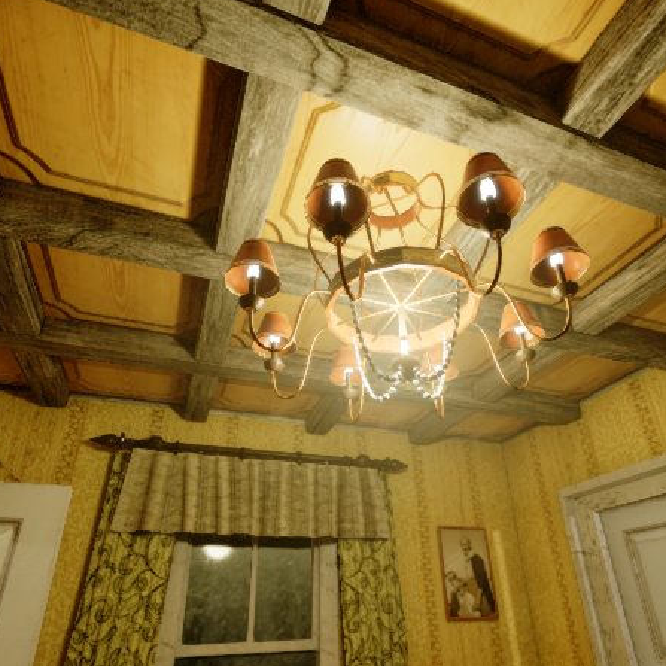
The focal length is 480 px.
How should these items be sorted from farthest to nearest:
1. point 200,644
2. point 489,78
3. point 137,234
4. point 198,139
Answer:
point 200,644, point 137,234, point 198,139, point 489,78

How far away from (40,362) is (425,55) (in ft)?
7.53

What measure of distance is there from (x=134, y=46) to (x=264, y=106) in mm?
357

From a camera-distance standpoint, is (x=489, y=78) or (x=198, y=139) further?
(x=198, y=139)

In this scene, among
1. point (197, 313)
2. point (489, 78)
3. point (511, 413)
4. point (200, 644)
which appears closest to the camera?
point (489, 78)

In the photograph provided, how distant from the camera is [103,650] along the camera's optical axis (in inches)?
91.2

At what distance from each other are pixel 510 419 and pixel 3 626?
323 cm

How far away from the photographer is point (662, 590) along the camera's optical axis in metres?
2.48

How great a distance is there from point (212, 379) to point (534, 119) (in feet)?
6.56

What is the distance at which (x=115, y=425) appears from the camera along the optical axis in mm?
3041

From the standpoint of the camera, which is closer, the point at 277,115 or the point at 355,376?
the point at 277,115

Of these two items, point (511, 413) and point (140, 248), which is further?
point (511, 413)

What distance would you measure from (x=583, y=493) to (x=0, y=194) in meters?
3.45

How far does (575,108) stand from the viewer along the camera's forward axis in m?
1.37

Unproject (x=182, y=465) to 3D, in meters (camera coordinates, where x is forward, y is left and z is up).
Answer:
(2.87, 0.92, -0.82)

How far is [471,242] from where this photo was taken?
1.79 metres

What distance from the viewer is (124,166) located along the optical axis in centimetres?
166

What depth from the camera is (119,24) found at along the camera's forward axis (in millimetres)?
1190

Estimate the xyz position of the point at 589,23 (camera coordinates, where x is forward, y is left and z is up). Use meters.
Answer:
(1.30, -0.66, 0.78)

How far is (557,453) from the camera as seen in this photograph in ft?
11.0

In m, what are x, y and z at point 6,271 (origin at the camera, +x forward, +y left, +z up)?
(1.92, 1.25, 0.22)

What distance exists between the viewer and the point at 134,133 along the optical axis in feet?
5.12

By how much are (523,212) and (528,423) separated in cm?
245
